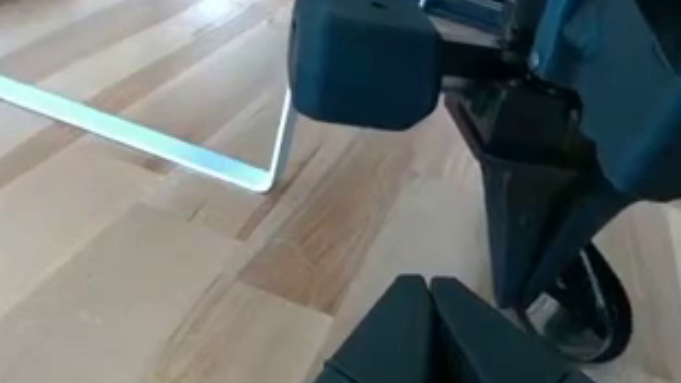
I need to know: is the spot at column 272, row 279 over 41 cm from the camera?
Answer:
no
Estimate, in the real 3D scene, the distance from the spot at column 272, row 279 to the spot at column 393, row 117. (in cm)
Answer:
9.0 cm
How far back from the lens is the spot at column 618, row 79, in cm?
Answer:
16.0 cm
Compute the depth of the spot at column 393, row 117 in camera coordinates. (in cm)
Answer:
19.5 cm
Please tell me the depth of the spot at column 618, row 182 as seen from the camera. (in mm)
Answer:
154 mm
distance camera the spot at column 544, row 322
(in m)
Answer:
0.263 m
